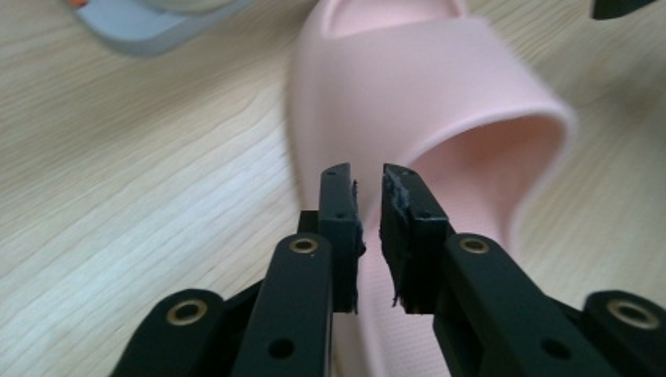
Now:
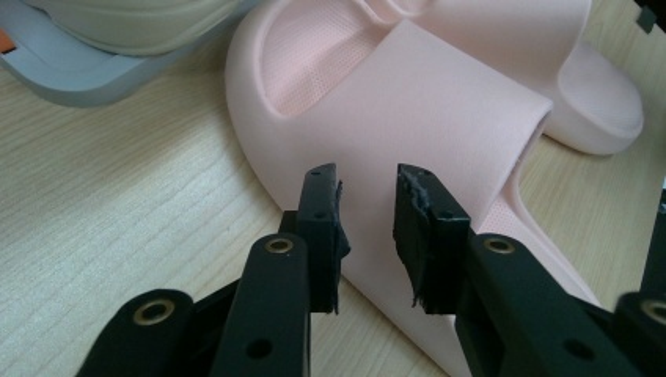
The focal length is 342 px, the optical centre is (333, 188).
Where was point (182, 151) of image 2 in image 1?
[214, 100]
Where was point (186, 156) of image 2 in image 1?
[217, 104]
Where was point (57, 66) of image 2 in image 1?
[117, 20]
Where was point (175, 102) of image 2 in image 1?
[212, 58]
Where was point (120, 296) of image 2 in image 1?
[150, 213]
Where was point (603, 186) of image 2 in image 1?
[651, 175]
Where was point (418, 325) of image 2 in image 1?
hidden
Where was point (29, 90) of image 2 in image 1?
[95, 40]
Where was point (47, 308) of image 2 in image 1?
[93, 214]
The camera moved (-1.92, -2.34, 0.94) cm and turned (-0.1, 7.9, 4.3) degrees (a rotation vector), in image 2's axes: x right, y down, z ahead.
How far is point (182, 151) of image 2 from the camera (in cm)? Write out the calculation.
Match in image 1: (214, 100)
Lens distortion: small
With the camera's turn undone = (214, 100) rotated by (0.1, -7.9, -4.3) degrees = (151, 105)
Shift in y = 105 - 151 = -46 px
Pixels from centre = 105 - 188 = -83 px
Depth = (focal length * move down - pixels from centre * move ahead) / shift = (342 * (-2.34) - (-83) * 0.94) / (-46) = (-800.28 - (-78.02)) / (-46) = -722.26 / (-46) = 15.7 cm
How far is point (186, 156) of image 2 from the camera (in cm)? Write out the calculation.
Match in image 1: (217, 104)
Lens distortion: small
With the camera's turn undone = (217, 104) rotated by (0.1, -7.9, -4.3) degrees = (155, 110)
Shift in y = 110 - 156 = -46 px
Pixels from centre = 110 - 188 = -78 px
Depth = (focal length * move down - pixels from centre * move ahead) / shift = (342 * (-2.34) - (-78) * 0.94) / (-46) = (-800.28 - (-73.32)) / (-46) = -726.96 / (-46) = 15.8 cm
